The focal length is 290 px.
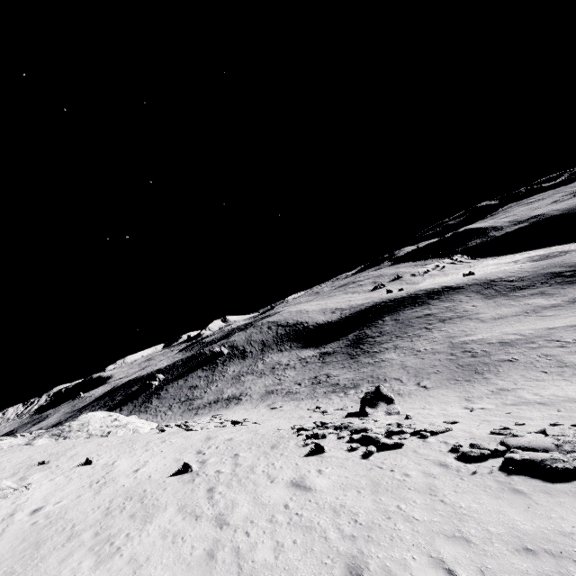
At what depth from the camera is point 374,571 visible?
6.93m

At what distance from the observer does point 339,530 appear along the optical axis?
851 cm

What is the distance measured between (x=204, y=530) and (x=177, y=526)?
118 cm

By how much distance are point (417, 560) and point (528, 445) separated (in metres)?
6.99

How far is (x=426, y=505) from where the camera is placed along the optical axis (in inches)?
351

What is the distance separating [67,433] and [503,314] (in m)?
57.6

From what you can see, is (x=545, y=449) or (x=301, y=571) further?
(x=545, y=449)

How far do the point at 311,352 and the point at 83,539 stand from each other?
67.3 m

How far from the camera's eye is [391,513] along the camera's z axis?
883 cm

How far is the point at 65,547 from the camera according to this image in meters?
9.59

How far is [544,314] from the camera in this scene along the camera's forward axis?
39.6m

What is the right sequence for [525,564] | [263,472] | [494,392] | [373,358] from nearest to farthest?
1. [525,564]
2. [263,472]
3. [494,392]
4. [373,358]

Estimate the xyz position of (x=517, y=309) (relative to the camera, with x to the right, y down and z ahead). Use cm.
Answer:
(3644, 336, 4581)

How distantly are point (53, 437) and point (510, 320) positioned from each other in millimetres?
55422

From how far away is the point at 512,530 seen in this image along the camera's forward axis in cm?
740

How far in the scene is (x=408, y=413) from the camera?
23094 mm

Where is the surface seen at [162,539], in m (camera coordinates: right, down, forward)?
(-4.07, 8.15, 9.33)

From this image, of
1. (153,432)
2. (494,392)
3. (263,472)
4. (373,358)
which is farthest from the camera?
(373,358)

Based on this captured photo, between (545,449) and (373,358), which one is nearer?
(545,449)

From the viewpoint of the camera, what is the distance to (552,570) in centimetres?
621

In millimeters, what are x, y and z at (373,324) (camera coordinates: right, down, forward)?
(21058, 8931, 70562)

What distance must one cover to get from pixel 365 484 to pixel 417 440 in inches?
200

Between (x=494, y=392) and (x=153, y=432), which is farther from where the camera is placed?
(x=153, y=432)
